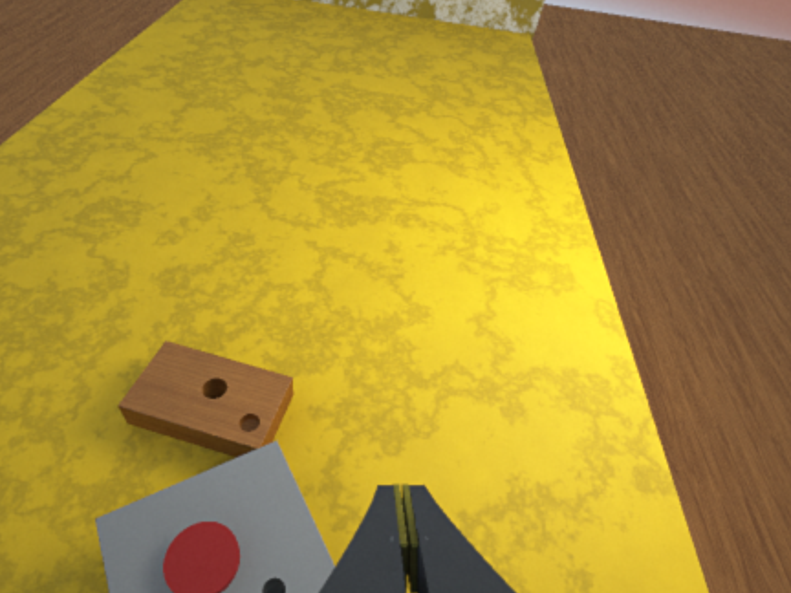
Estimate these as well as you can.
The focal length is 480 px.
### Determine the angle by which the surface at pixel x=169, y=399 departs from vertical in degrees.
About 90 deg.

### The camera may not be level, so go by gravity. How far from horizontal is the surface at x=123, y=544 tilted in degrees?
About 0 deg.

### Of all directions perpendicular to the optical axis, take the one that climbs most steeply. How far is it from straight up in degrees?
About 45 deg.

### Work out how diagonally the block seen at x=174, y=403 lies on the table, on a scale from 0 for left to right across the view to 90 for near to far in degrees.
About 13 deg.

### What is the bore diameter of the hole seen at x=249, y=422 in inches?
About 0.7 in.

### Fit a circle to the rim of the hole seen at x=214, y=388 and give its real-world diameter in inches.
About 0.9 in.

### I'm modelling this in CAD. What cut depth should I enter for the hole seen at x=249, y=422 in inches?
About 0.4 in.

